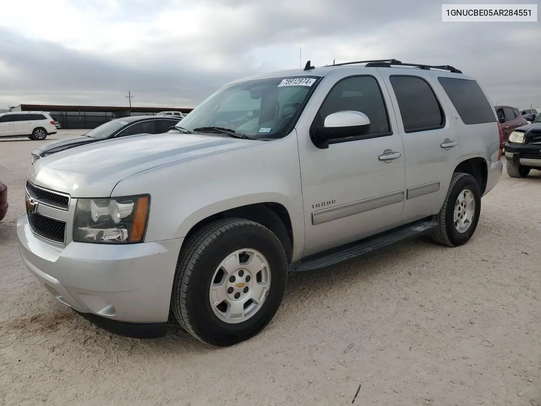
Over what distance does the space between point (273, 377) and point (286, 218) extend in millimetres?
1084

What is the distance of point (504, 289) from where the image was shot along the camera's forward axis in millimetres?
3600

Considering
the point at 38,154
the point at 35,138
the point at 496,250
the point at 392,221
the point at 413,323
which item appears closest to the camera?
the point at 413,323

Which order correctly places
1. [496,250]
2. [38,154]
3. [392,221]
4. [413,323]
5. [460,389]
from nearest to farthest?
[460,389]
[413,323]
[392,221]
[496,250]
[38,154]

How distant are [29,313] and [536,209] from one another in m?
6.88

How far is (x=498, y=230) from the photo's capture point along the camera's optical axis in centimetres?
535

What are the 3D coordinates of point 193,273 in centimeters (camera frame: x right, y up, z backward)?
(-45, -41, -246)

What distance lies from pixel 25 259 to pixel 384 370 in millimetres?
2400

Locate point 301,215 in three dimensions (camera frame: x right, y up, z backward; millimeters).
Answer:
(223, -86, -3021)

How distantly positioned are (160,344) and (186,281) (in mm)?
674

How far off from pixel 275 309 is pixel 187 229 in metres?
0.92

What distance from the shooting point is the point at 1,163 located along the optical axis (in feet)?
42.3

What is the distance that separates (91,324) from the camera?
10.1 feet

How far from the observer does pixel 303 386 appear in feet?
7.77

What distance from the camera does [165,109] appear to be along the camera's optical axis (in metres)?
50.7

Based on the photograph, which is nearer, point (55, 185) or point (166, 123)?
point (55, 185)

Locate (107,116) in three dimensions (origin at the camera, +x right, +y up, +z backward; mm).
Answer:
(-17966, 9460, -46375)

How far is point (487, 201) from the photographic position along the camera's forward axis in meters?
7.21

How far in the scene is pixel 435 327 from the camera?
2.98 metres

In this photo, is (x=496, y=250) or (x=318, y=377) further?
(x=496, y=250)

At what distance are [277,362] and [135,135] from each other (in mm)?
2295

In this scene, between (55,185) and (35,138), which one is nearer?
(55,185)

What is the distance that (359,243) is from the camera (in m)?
3.69
